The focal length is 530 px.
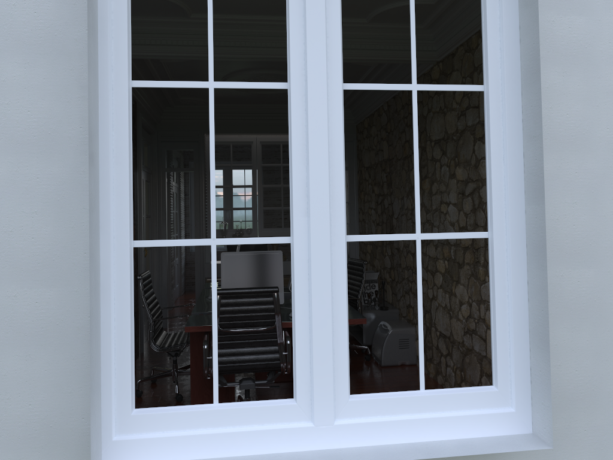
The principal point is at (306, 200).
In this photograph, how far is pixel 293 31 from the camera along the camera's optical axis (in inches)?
73.6

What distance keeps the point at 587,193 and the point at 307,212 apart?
3.80 feet

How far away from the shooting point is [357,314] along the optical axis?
403 cm

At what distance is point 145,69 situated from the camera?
5.37m

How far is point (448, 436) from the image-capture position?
1.88 m

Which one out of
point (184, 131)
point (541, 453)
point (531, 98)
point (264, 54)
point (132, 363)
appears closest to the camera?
point (132, 363)

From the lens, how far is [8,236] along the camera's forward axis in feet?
6.03

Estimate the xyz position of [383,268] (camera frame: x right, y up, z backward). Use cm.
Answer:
(92, -82, -636)

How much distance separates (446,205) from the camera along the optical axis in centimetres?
440

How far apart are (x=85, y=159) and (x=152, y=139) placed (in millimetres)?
5446

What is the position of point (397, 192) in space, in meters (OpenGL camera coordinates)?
(0.98, 0.08, -5.75)

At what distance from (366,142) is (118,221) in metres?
5.56

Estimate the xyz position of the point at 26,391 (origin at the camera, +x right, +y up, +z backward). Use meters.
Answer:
(-0.97, -0.66, -1.83)

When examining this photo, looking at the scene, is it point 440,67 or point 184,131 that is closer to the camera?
point 440,67

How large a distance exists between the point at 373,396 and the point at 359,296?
345cm

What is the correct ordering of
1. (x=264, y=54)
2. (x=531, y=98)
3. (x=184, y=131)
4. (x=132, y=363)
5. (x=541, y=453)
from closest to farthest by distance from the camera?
(x=132, y=363) → (x=531, y=98) → (x=541, y=453) → (x=264, y=54) → (x=184, y=131)

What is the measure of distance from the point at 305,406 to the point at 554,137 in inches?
55.7

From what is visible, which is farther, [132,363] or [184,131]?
[184,131]

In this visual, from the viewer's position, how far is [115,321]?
5.78 feet

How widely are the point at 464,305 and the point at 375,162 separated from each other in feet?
9.61

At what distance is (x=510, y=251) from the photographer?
1.93 m

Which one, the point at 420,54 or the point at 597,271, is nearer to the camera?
the point at 597,271

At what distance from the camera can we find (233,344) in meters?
3.57
